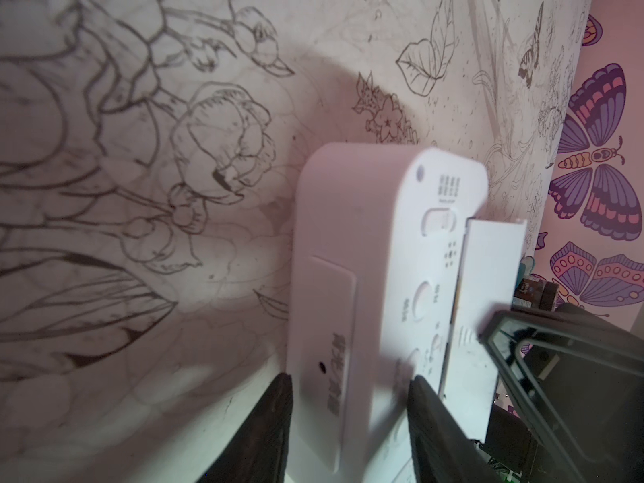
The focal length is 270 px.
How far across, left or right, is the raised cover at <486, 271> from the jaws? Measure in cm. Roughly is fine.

6 cm right

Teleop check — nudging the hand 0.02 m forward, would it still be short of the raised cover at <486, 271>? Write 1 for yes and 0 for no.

1

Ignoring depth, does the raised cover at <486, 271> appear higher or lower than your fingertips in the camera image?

higher

